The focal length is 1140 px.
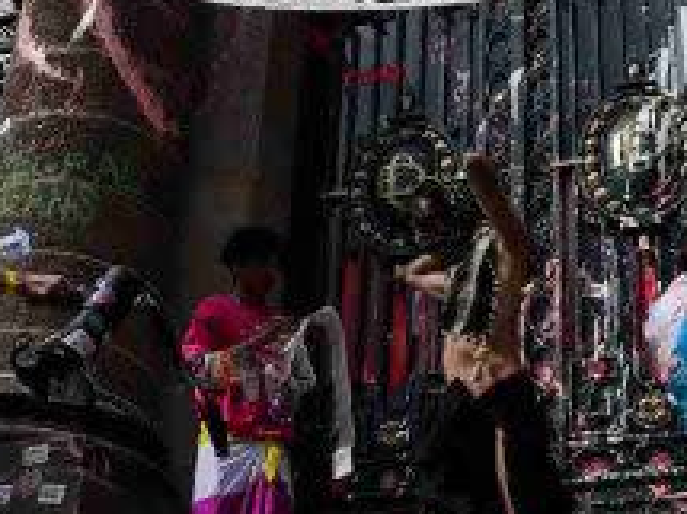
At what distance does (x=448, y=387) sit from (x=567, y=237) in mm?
3938

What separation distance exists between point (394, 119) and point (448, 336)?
472 centimetres

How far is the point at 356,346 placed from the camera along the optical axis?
770 centimetres

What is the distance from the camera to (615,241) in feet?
23.9

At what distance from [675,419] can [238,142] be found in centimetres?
346

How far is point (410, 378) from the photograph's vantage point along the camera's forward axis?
24.1 ft

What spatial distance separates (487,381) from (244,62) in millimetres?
5184

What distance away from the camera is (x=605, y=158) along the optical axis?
746cm

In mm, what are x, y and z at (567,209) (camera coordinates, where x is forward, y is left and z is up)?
(7461, -1487, 318)

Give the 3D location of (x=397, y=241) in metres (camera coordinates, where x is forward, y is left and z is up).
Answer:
(7.89, -0.39, 0.11)

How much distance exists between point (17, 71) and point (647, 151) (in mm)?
4040

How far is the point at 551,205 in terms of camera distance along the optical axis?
24.7 ft

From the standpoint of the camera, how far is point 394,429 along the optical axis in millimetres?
7226

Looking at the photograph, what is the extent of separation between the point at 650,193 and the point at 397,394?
209 centimetres

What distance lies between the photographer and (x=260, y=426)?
16.4ft

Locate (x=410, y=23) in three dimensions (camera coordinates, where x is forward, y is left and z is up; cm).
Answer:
(874, -53, 176)

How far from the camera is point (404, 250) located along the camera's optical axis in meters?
7.84

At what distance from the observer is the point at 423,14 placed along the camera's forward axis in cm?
874
